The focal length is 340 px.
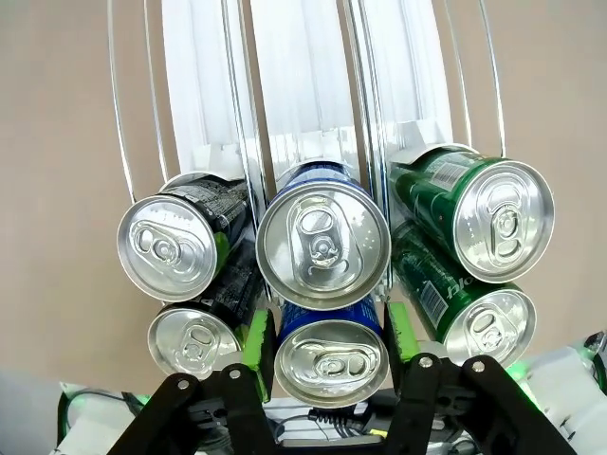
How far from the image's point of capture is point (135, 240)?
0.15 metres

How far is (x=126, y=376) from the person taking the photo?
33.1cm

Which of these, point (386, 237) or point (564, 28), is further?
point (564, 28)

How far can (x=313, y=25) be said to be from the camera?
0.22 m

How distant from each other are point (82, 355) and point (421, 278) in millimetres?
376

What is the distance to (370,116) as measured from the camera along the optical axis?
24.1cm

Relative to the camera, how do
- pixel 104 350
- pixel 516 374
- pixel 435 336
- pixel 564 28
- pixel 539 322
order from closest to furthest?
pixel 435 336 → pixel 564 28 → pixel 539 322 → pixel 104 350 → pixel 516 374

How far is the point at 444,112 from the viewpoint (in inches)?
9.34

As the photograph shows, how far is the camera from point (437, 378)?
0.319 ft

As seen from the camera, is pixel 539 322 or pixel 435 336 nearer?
pixel 435 336

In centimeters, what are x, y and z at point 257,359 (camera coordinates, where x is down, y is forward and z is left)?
(4.7, 12.0, 1.7)

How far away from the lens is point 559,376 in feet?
1.36

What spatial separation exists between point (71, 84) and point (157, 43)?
0.318ft

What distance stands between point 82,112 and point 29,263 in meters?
0.19

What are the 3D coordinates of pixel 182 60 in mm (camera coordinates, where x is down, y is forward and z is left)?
(-133, 233, 93)

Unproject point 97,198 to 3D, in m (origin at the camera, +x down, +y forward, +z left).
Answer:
(-0.030, 0.275, 0.188)

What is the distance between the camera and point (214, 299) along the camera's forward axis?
0.560 feet

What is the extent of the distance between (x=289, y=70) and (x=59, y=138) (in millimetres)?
225

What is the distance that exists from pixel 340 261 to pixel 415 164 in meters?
0.10

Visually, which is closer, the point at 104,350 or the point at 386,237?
the point at 386,237

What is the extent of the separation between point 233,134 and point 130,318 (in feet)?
0.69

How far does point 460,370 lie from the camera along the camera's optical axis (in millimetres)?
102

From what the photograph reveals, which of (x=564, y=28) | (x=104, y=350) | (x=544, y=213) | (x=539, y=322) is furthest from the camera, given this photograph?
(x=104, y=350)
